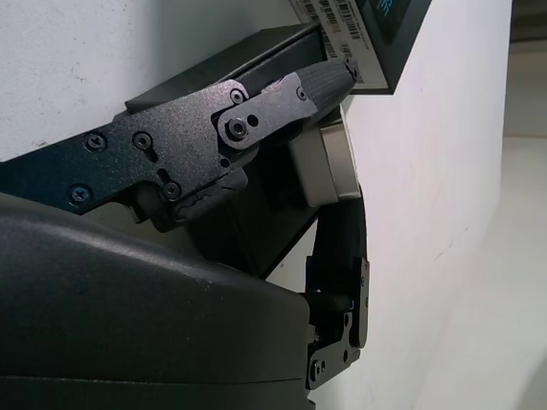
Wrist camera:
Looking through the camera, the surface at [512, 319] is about 76.3 cm away.
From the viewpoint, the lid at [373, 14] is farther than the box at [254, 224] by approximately 5.0 cm.
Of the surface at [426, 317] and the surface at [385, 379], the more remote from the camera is the surface at [426, 317].
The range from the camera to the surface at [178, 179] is 8.1 cm.
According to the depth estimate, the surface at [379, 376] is 38.0 cm from the camera.
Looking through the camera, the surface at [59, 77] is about 12.6 cm away.
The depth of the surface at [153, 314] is 6.1 cm.
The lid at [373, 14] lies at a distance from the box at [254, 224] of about 13.2 cm.
